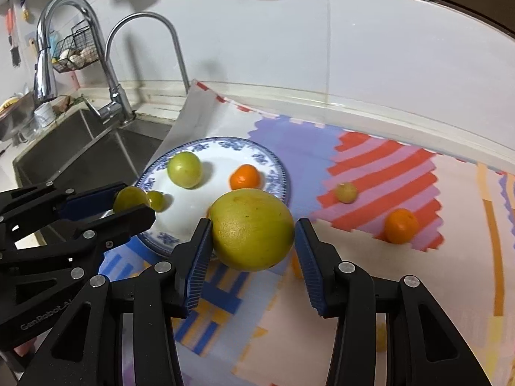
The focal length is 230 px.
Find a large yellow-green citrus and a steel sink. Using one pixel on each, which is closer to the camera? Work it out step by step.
Large yellow-green citrus: pixel (253, 230), depth ≈ 10.9 cm
Steel sink: pixel (76, 144), depth ≈ 51.9 cm
Comparison: 10.9 < 51.9
Closer to the camera: large yellow-green citrus
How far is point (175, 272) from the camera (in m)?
0.07
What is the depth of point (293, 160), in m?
0.34
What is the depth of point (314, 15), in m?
0.29
